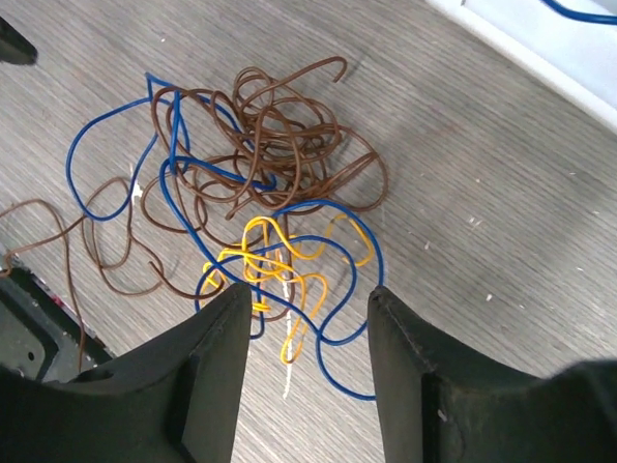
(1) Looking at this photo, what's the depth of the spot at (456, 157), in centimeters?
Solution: ~19.2 cm
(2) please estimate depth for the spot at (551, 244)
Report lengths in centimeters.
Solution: ~18.2 cm
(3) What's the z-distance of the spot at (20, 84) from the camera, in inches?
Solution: ~11.3 in
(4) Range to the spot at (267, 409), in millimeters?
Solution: ~243 mm
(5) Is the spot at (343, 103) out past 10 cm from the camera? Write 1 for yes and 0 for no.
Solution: 1
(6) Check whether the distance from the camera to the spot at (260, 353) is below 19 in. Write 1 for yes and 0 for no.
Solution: 1
